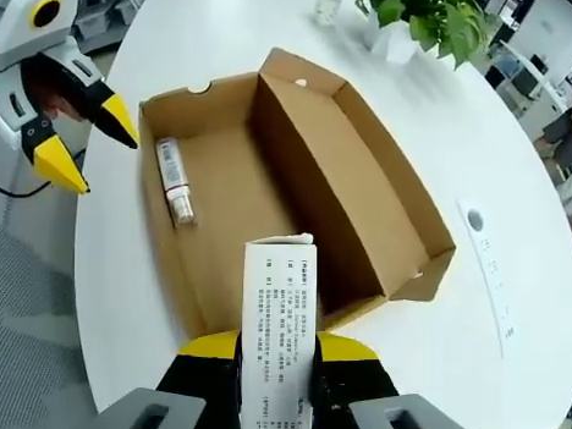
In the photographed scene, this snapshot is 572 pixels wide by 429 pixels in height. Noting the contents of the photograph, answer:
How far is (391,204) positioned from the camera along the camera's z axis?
303 mm

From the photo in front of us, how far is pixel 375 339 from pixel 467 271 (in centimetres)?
18.8

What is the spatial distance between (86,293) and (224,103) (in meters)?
0.29

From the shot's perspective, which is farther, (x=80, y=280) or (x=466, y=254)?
(x=466, y=254)

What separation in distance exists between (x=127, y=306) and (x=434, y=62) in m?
0.92

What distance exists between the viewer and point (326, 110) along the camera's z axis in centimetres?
33.7

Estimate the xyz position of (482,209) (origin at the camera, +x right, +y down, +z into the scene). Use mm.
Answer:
(356, -8, 372)

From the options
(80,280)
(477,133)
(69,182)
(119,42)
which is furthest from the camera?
(119,42)

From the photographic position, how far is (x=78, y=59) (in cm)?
14.3

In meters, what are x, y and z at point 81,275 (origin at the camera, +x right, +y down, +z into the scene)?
(-0.246, 0.075, 0.234)

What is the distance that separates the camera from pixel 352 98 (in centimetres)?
35.9

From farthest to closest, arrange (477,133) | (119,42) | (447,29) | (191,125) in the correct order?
(119,42), (477,133), (447,29), (191,125)

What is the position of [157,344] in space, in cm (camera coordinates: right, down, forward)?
(-13.4, 13.7, 22.3)

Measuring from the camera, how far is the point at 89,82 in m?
0.15

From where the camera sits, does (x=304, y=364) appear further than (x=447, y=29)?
No

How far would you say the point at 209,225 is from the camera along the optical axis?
0.931 ft

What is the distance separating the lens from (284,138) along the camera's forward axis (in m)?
0.28

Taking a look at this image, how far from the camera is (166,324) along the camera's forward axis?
0.23m

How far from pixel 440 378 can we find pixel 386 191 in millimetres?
266

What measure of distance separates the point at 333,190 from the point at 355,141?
149 mm

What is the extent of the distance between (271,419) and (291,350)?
0.103ft

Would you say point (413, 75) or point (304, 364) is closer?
point (304, 364)

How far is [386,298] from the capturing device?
192mm
